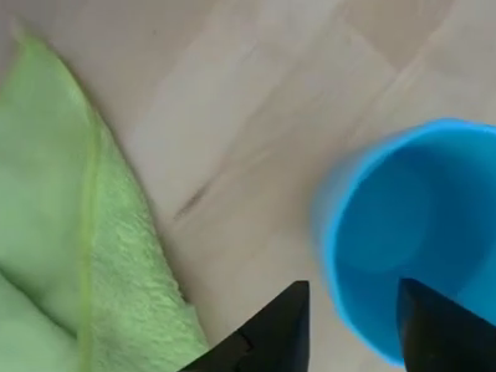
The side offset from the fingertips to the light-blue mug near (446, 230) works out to 6.1cm to the right.
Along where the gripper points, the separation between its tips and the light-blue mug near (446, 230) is 9.8cm.
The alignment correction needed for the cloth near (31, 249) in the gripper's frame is 14.7cm to the left and 2.2cm down.
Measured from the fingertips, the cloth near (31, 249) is 17.0cm away.
